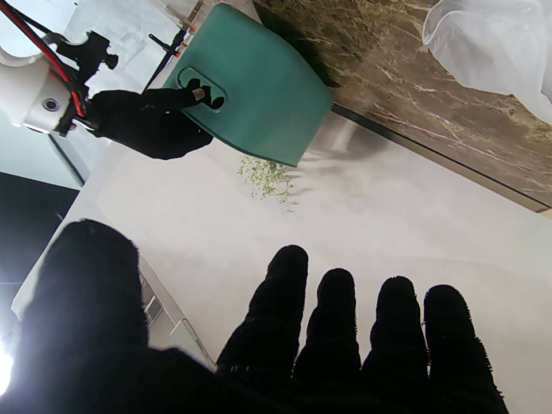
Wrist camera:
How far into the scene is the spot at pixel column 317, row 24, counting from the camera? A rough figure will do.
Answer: 36 cm
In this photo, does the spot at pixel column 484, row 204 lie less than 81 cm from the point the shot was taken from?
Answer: yes
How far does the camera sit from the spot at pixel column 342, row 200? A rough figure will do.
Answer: 66 cm
